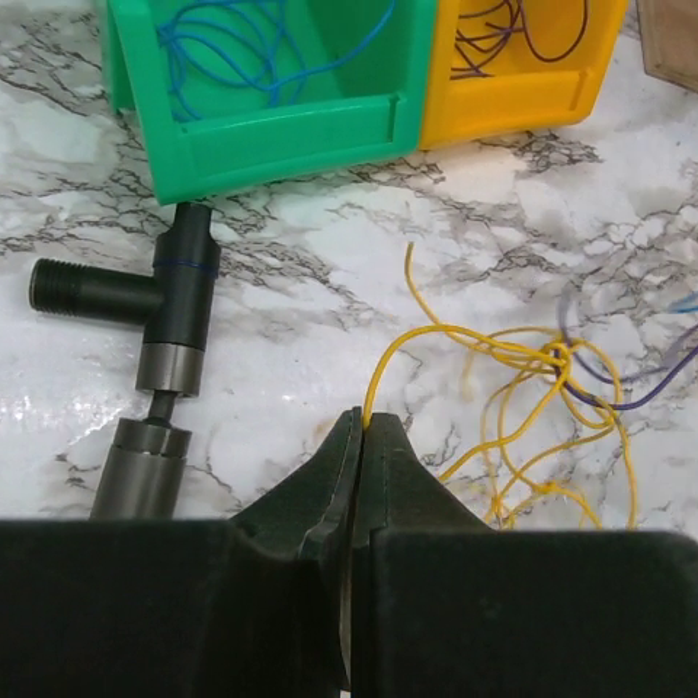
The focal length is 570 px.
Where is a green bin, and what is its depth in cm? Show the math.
Position in the image: (355, 115)
Opposite edges: (111, 101), (423, 101)
Size in pixels = 423 - 111 = 312 px
Actual size ≈ 13.1 cm
Distance = focal length · actual size / size in pixels = 570 · 13.1 / 312 = 23.9 cm
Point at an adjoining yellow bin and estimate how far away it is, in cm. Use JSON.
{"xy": [530, 93], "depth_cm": 28.7}
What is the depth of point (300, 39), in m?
0.281
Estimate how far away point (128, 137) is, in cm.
24.2
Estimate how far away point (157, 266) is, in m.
0.220
